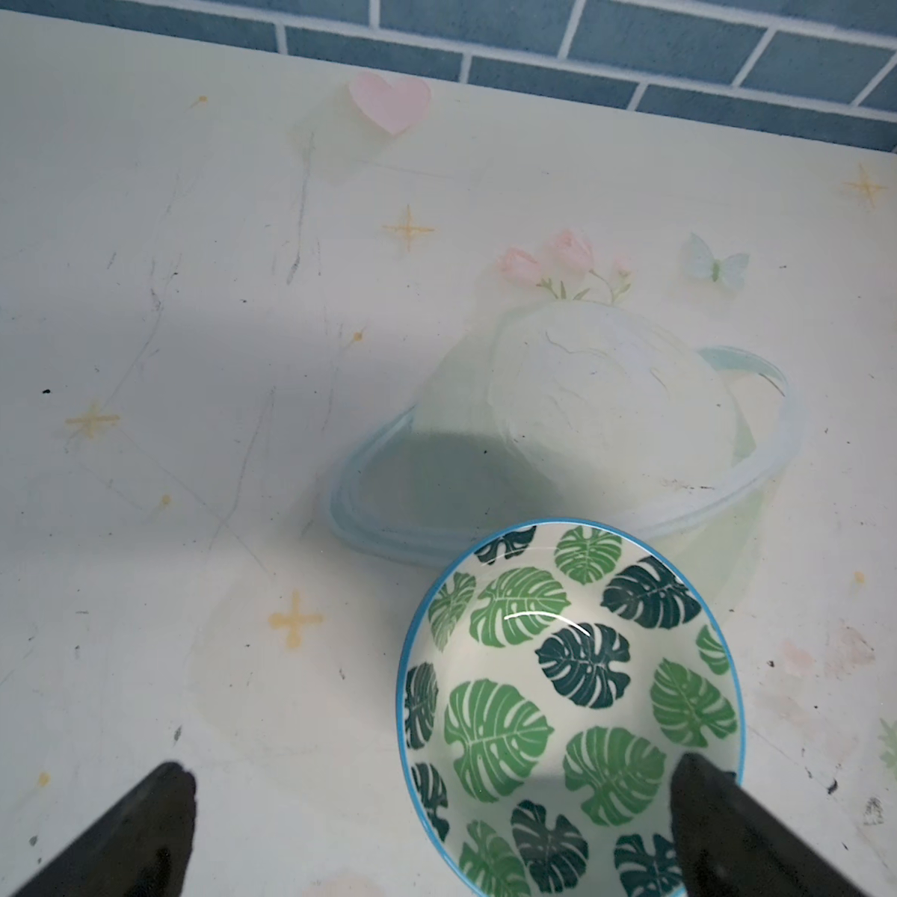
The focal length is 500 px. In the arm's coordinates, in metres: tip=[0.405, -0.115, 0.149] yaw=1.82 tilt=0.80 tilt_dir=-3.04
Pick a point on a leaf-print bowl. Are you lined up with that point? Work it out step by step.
Leaf-print bowl: at (567, 670)
Going straight down, the gripper lands at: (400, 712)
Error right in the picture ≈ 0.077 m
Error up in the picture ≈ 0.009 m
Picture right, in the arm's axes = (cos(yaw), sin(yaw)) = (cos(1.82), sin(1.82)) = (-0.247, 0.969)
Picture up, in the arm's axes = (-sin(yaw), cos(yaw)) = (-0.969, -0.247)
Move = error right × picture right + error up × picture up = 0.077 × (-0.247, 0.969) + 0.009 × (-0.969, -0.247) = (-0.028, 0.072) m
Target = tip + move = (0.405, -0.115) + (-0.028, 0.072) = (0.377, -0.043) m
Length of the move = √((-0.028)² + 0.072²) = 0.077 m
Lined up (within 0.02 m)? 0.077 ≥ 0.02, so no
